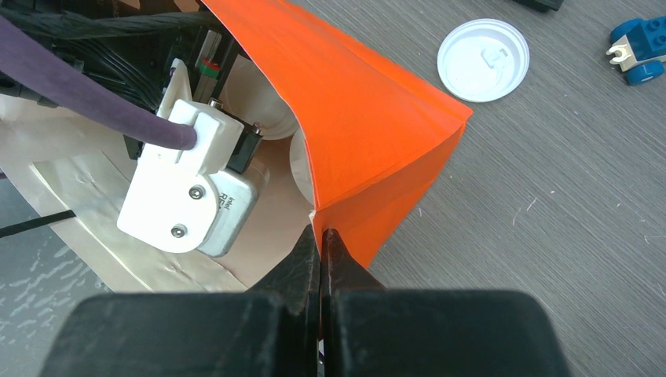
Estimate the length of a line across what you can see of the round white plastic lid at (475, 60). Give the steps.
True size: about 9.3 cm
Endpoints: (437, 60), (528, 60)
Apparent size = 528 - 437 = 91 px
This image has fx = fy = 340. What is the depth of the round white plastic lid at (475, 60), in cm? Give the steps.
Depth = focal length * true size / apparent size = 340 * 9.3 / 91 = 34.7 cm
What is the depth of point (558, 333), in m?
0.33
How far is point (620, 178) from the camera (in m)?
0.34
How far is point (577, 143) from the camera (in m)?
0.35
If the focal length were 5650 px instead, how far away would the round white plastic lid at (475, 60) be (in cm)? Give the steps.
Depth = focal length * true size / apparent size = 5650 * 9.3 / 91 = 577.4 cm
